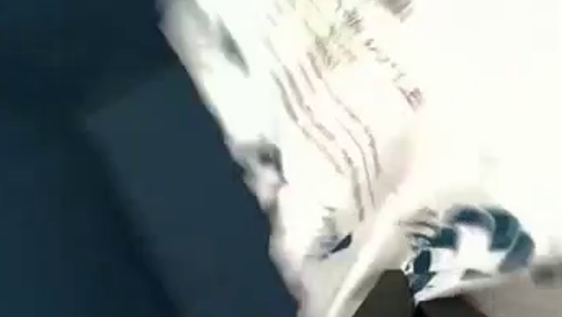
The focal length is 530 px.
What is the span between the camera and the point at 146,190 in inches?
8.78

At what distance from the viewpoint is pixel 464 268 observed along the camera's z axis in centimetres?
9.0

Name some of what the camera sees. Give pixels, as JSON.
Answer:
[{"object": "white packet", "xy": [512, 110]}]

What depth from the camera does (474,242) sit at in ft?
0.301

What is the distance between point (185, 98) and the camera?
0.219 metres

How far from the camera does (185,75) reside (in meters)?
0.220

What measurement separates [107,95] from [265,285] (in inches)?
4.00

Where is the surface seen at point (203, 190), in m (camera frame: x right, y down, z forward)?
(-0.030, 0.013, 0.216)

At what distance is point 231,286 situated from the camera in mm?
209

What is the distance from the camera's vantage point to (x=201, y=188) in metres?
0.216

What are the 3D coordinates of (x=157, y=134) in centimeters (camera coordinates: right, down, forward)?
(-4.9, -0.9, 22.3)

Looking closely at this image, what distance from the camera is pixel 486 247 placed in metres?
0.091
